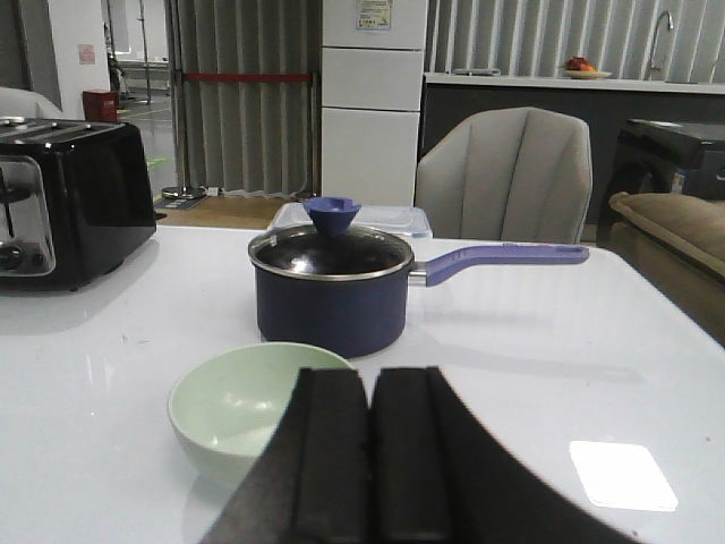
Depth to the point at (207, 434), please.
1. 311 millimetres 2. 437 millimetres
2.
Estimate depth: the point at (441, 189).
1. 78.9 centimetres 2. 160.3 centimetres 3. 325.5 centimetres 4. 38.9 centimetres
2.
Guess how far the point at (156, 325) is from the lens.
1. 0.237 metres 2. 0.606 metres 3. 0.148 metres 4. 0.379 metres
2.
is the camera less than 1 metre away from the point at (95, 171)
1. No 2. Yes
2.
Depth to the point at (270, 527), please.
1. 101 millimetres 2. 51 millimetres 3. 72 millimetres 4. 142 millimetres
3.
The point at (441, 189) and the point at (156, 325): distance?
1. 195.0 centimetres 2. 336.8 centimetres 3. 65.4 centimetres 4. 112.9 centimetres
4.
